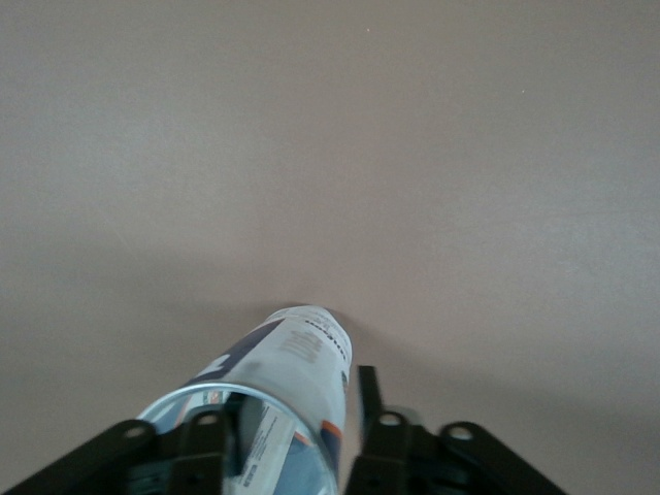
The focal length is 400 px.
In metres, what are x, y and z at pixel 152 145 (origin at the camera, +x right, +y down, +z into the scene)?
(-0.155, -0.091, 0.340)

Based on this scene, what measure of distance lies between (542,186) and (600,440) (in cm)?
20.4

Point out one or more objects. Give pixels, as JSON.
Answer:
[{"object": "clear can", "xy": [294, 356]}]

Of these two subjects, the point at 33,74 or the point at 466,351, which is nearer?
the point at 466,351

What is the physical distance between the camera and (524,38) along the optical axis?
313 millimetres

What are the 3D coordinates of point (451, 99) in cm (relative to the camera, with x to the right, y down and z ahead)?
(9.4, -12.2, 31.8)

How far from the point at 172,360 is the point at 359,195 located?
211 millimetres

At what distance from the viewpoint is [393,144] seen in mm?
322

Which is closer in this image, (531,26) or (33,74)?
(531,26)

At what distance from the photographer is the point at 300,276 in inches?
12.98

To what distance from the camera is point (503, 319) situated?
315 millimetres

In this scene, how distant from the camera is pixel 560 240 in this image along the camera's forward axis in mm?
311

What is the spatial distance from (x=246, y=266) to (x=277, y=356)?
188 mm

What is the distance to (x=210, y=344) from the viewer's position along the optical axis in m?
0.34

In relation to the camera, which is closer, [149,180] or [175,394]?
[175,394]

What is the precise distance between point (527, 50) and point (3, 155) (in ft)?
1.49

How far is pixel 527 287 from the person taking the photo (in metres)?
0.31

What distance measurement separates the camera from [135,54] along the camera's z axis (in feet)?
1.12
